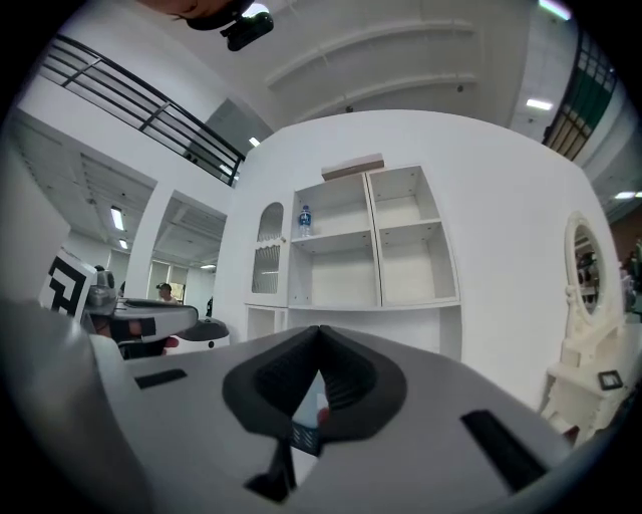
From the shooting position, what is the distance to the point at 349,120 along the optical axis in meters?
1.273

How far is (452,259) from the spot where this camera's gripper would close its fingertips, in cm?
59.0

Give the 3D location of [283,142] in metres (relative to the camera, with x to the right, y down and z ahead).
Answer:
(-0.517, -1.513, 1.738)

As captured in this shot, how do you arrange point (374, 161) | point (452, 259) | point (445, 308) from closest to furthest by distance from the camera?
point (452, 259), point (445, 308), point (374, 161)

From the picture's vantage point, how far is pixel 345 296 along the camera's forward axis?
806 mm

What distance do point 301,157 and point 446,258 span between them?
1533mm

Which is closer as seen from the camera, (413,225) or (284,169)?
(413,225)

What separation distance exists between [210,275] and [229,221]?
409.6 centimetres

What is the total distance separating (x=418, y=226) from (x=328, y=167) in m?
0.531

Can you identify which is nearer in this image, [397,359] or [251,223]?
[397,359]

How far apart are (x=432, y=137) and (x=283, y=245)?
1.319 metres

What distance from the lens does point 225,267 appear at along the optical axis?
59.91 inches

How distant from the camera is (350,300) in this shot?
78.9 centimetres

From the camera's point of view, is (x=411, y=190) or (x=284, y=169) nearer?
(x=411, y=190)

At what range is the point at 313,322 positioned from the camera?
83.7 centimetres

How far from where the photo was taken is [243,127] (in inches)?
113.66

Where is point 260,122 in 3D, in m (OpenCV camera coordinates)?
(-1.488, -3.181, 2.836)

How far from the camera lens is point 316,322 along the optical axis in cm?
83.0

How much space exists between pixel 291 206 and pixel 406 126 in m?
1.184

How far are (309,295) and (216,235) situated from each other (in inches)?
120.65

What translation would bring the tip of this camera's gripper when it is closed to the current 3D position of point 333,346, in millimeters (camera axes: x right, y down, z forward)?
(15, 9, -15)

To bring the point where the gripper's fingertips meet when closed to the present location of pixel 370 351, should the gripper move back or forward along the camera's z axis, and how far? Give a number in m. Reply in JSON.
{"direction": "back", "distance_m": 0.036}

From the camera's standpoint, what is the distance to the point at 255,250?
2.695 ft

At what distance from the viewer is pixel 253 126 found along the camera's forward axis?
291.5cm

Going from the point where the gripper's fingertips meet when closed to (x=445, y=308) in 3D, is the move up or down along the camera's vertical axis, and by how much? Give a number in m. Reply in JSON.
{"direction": "down", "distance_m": 0.185}

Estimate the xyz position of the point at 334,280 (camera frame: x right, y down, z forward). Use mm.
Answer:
(73, 151, 855)

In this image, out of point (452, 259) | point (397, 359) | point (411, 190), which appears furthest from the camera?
point (411, 190)
